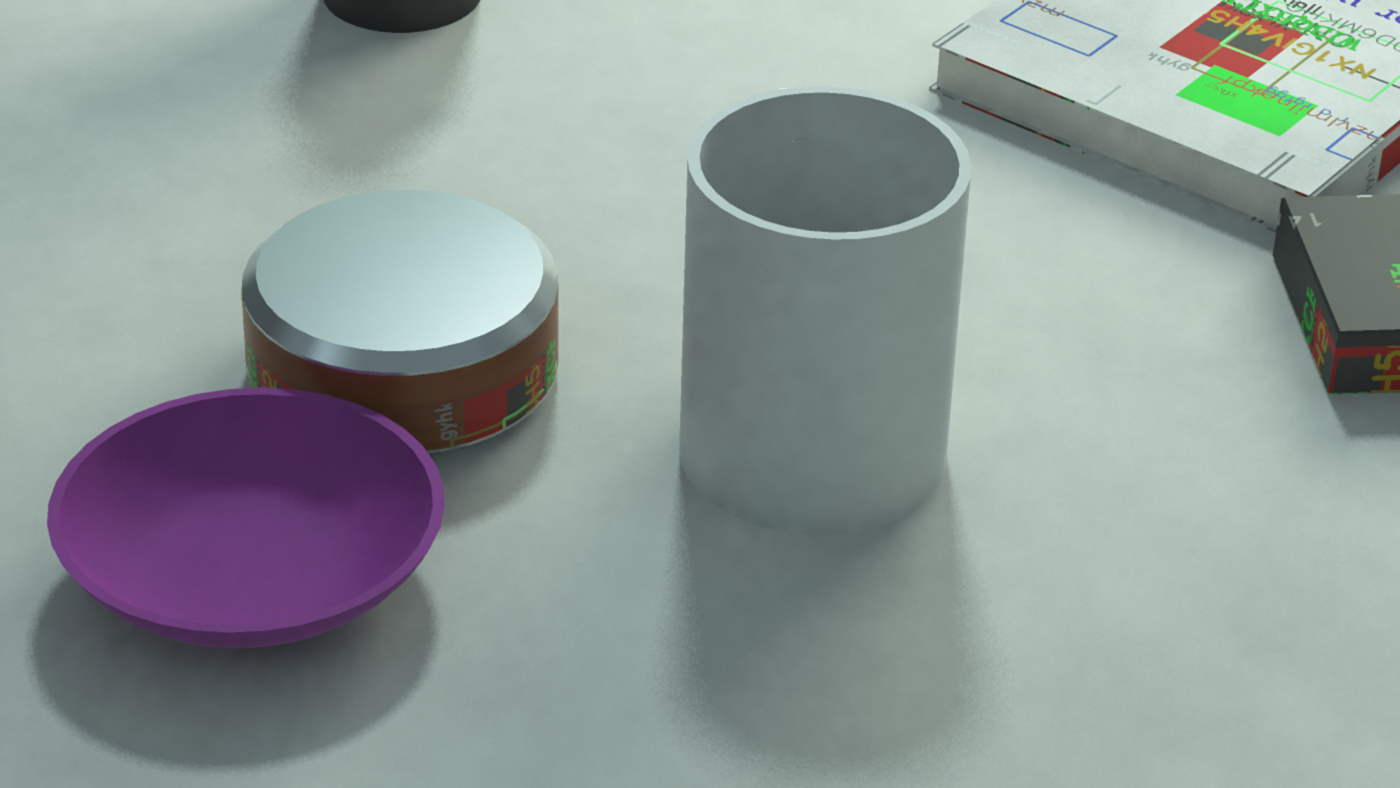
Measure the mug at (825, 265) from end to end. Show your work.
Physical size: about 11.6 cm
Opposite edges: (817, 534), (831, 87)
Size in pixels = sqrt((831 - 817)^2 + (534 - 87)^2) = 447 px
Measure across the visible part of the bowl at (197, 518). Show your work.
Physical size: about 9.7 cm
Opposite edges: (47, 518), (441, 518)
Size in pixels = 441 - 47 = 394 px
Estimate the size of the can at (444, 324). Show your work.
Physical size: about 8.8 cm
Opposite edges: (253, 252), (557, 367)
Size in pixels = sqrt((557 - 253)^2 + (367 - 252)^2) = 325 px
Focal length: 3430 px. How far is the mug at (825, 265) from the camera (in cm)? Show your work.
Depth = focal length * physical size / size in pixels = 3430 * 11.6 / 447 = 89.0 cm
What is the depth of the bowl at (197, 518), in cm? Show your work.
Depth = focal length * physical size / size in pixels = 3430 * 9.7 / 394 = 84.4 cm
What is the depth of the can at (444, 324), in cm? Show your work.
Depth = focal length * physical size / size in pixels = 3430 * 8.8 / 325 = 92.9 cm
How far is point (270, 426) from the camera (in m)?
0.894
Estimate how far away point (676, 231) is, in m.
1.001
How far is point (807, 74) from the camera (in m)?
1.074
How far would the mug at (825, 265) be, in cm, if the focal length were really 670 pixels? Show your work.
Depth = focal length * physical size / size in pixels = 670 * 11.6 / 447 = 17.4 cm
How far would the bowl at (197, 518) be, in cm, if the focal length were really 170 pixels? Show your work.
Depth = focal length * physical size / size in pixels = 170 * 9.7 / 394 = 4.2 cm
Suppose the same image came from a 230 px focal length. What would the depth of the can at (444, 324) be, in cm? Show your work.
Depth = focal length * physical size / size in pixels = 230 * 8.8 / 325 = 6.2 cm
